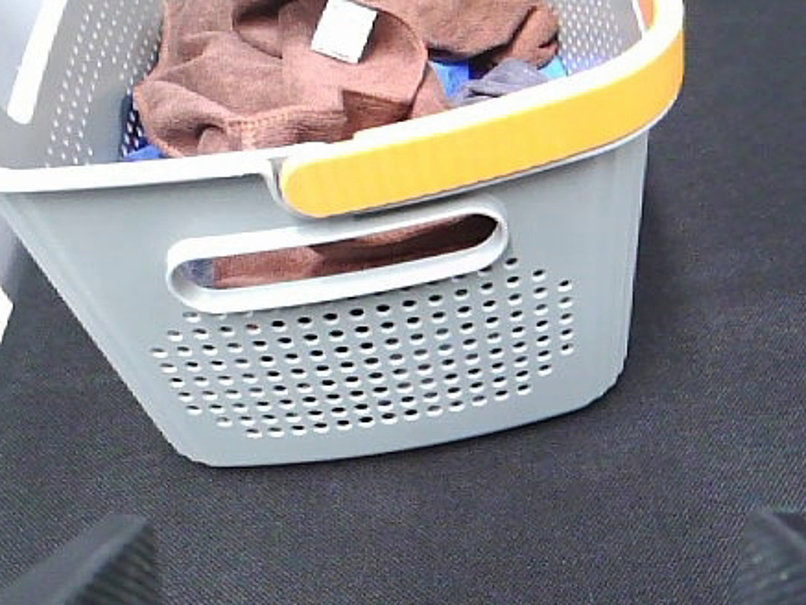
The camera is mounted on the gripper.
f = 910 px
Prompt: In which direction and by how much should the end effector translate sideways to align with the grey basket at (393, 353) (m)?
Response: left 0.017 m

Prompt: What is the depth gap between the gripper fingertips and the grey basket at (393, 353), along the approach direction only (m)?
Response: 0.244 m

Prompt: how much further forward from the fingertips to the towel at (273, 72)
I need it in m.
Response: 0.417 m

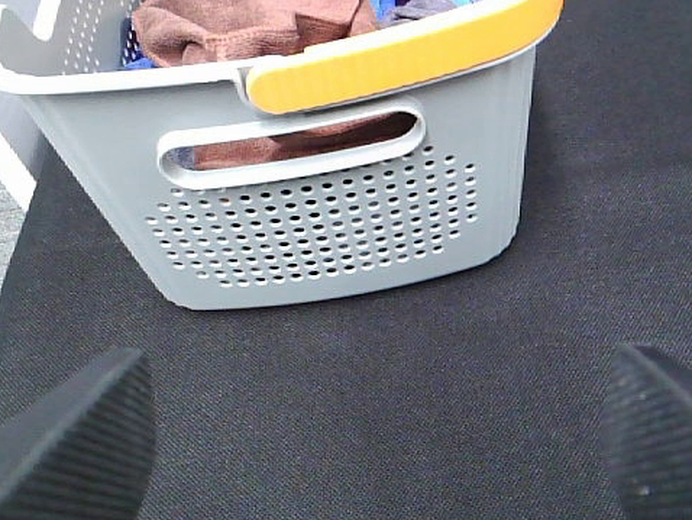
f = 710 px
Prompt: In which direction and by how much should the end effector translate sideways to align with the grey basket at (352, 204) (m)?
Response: left 0.009 m

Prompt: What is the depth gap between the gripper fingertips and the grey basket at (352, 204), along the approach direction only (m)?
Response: 0.238 m

